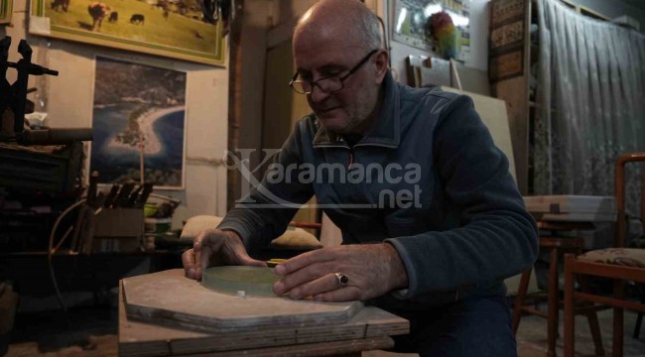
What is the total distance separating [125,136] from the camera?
3.48 m

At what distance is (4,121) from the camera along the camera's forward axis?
1.49 m

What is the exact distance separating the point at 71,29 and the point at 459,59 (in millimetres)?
3206

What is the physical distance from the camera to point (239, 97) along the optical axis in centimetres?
444

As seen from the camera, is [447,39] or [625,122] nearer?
[447,39]

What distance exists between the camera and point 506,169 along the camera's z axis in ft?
3.60

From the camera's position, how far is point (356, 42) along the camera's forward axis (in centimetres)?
123

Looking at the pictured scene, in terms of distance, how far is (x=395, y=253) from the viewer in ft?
2.88

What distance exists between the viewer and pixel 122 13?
11.4 feet

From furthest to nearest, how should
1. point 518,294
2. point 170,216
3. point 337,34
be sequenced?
point 170,216, point 518,294, point 337,34

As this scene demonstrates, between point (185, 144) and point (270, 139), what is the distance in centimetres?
126

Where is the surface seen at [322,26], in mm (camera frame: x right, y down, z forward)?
(1, -411, 1195)

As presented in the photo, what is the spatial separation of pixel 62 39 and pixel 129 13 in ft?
1.76

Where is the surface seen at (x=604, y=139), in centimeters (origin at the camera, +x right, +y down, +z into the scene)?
(289, -40, 454)

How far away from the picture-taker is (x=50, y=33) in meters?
3.21

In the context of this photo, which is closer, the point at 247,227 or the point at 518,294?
the point at 247,227

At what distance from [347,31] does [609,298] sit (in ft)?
6.59

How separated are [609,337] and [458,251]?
284 centimetres

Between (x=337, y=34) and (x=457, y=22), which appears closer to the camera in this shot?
(x=337, y=34)

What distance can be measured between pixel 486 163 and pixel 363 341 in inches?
23.1

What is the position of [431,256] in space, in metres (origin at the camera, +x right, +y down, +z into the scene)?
(0.22, 0.16, 0.89)

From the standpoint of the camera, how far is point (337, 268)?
83 cm

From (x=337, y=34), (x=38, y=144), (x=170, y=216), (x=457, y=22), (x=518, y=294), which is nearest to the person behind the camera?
(x=337, y=34)
